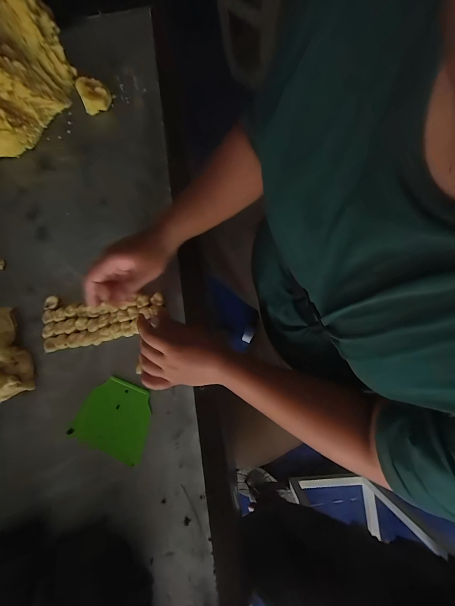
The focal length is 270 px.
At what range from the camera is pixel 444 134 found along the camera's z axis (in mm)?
158

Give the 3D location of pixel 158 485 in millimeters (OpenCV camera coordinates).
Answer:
(-104, 273, 405)

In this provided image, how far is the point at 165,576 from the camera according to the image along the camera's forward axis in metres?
0.378

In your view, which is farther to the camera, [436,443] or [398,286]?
[436,443]

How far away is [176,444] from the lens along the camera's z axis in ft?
1.352

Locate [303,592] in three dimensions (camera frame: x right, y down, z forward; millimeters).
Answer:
(124, 474, 443)

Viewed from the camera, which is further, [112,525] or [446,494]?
[112,525]

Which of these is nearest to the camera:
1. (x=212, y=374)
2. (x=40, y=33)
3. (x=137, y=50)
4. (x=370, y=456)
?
(x=370, y=456)

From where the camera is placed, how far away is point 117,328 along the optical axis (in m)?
0.438

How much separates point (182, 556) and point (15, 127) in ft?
2.519

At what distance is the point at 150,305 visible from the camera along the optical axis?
1.473 feet

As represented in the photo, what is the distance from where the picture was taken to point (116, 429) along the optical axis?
414 millimetres

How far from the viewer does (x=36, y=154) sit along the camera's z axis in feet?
1.687

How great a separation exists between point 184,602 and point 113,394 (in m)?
0.300

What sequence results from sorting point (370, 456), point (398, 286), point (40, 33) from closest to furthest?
point (398, 286), point (370, 456), point (40, 33)

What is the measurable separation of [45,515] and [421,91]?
2.013 ft

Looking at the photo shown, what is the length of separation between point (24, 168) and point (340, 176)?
0.587 metres

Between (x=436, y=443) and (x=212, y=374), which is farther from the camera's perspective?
(x=212, y=374)

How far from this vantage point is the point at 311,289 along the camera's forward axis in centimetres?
31.3

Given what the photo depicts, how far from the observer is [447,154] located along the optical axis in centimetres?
15.8

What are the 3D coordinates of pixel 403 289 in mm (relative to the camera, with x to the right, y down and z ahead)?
(122, -9, 187)

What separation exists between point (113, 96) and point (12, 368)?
1.781ft

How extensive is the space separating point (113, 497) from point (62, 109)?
2.358ft
